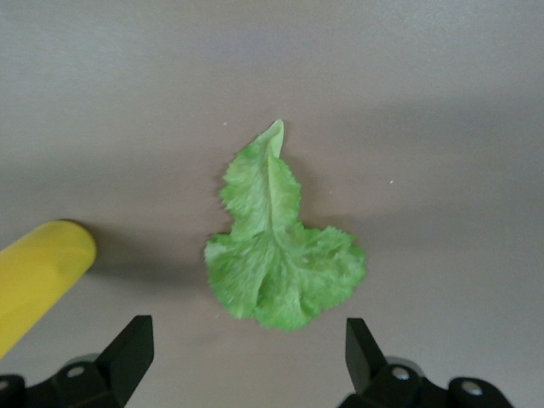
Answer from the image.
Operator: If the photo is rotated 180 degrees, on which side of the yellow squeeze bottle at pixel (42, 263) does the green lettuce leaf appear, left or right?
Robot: left
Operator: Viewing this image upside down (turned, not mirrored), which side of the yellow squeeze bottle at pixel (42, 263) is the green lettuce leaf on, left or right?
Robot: left
